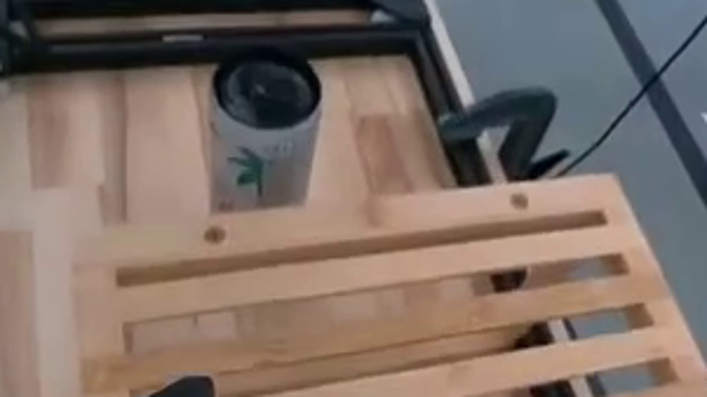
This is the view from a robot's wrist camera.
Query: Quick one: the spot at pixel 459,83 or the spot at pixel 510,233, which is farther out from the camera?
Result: spot at pixel 459,83
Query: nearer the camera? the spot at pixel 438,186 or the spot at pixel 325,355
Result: spot at pixel 325,355
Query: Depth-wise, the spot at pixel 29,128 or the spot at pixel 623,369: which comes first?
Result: spot at pixel 623,369
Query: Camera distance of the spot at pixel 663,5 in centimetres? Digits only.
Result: 218.4
